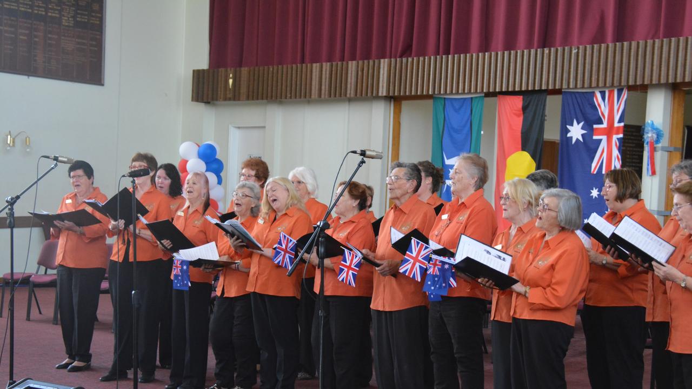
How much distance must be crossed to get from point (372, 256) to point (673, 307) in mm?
1645

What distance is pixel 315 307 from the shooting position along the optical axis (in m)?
4.96

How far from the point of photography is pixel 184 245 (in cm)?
460

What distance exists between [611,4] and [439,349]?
517cm

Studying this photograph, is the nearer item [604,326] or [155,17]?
[604,326]

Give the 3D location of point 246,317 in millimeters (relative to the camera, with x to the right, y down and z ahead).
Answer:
(-646, 801, 4652)

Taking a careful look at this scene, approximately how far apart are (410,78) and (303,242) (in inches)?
204

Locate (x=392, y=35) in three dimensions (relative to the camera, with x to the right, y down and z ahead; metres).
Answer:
(0.61, -2.07, 9.29)

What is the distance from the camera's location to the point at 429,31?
8.94 metres

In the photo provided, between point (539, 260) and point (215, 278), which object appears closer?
point (539, 260)

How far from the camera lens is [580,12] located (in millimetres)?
7812

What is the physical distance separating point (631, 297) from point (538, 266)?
30.6 inches

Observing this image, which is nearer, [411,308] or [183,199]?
[411,308]

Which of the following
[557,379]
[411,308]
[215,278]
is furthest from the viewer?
[215,278]

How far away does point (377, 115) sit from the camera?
9398mm

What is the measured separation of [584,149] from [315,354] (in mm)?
4202

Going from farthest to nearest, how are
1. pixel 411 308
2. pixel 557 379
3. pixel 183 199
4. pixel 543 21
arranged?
pixel 543 21, pixel 183 199, pixel 411 308, pixel 557 379

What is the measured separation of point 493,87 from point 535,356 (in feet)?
17.6

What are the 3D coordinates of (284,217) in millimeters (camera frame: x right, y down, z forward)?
(-399, 148, 4602)

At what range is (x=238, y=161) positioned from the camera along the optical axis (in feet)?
35.7

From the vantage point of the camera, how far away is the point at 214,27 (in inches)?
432

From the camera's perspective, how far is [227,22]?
1095 centimetres

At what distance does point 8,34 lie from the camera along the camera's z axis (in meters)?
9.14
